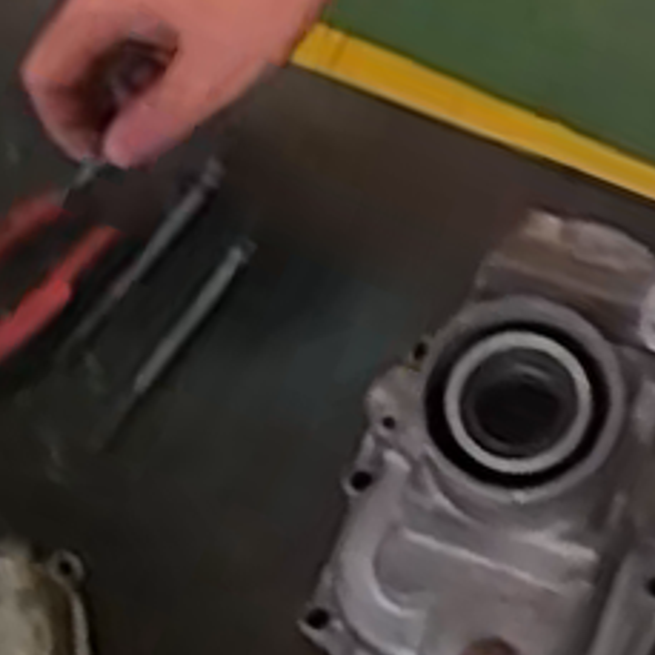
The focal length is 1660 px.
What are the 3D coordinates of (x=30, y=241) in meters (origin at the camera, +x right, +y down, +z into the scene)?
(-0.120, -0.034, 0.687)

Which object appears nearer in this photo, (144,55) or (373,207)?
(144,55)

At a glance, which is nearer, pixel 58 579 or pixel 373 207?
pixel 58 579

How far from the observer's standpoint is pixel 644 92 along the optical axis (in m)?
1.479

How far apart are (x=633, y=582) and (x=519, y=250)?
5.15 inches

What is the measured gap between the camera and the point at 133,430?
669 millimetres

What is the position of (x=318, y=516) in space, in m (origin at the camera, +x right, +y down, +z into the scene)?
(-0.003, 0.076, 0.666)

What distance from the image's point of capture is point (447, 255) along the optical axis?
69.4 cm

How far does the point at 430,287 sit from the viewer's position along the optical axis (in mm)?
693

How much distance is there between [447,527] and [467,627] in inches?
1.37

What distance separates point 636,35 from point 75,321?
0.919 metres

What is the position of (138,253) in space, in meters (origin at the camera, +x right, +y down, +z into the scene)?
(-0.076, -0.030, 0.684)

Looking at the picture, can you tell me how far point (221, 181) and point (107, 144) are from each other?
8.6 cm

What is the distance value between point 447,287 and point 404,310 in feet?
0.069

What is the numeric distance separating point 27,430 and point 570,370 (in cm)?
25.2

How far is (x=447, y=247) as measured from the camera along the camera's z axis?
695 mm

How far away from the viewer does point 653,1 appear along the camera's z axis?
4.862 feet

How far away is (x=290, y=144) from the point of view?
2.264 feet

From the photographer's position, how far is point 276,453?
0.671 meters

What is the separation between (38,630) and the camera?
23.90 inches
